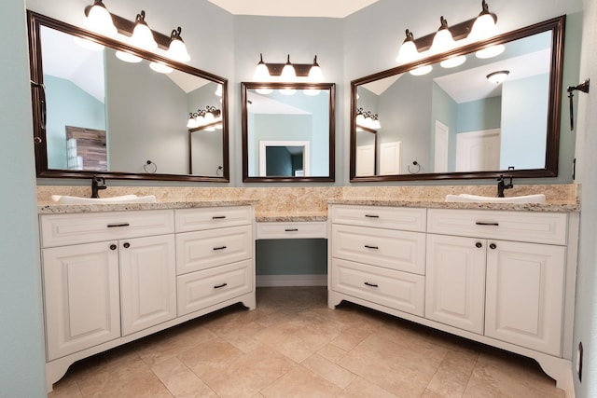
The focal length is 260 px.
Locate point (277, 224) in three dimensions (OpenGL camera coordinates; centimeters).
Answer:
(-16, -20, -200)

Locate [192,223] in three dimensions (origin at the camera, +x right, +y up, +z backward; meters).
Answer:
(-0.68, -0.16, -1.65)

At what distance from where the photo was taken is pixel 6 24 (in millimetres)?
615

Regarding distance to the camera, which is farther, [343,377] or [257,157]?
[257,157]

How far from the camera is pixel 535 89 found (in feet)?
5.17

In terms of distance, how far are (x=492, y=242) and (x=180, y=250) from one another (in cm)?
177

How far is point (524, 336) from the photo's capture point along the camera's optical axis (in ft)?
4.11

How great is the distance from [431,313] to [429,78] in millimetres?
1720

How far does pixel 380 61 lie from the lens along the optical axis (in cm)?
228

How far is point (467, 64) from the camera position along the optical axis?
183cm

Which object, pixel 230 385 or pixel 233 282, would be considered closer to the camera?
pixel 230 385

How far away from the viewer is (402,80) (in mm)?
2154

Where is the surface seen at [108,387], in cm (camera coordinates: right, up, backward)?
(-89, -88, -120)

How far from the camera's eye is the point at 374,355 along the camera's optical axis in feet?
4.67

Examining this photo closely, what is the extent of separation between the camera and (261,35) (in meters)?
2.40

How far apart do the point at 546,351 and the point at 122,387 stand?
2000 millimetres

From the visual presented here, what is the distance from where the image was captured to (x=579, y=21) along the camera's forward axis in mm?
1446

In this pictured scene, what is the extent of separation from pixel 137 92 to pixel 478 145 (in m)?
2.47

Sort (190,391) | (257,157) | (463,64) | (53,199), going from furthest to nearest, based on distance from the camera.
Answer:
(257,157), (463,64), (53,199), (190,391)

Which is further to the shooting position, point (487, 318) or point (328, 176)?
point (328, 176)

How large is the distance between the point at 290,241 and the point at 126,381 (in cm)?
156

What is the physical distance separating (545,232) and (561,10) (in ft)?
4.43

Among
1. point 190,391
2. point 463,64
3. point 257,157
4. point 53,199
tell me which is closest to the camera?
point 190,391
